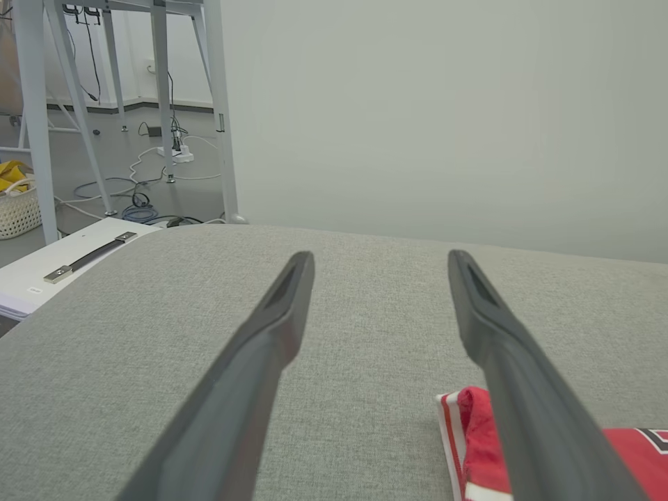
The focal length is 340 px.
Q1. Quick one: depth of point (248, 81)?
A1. The depth is 613 millimetres.

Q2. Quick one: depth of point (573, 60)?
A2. The depth is 496 millimetres.

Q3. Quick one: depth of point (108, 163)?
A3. The depth is 1790 millimetres.

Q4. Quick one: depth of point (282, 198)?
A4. The depth is 728 millimetres.

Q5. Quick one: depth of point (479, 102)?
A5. The depth is 557 millimetres.

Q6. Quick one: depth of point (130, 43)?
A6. The depth is 2623 millimetres.

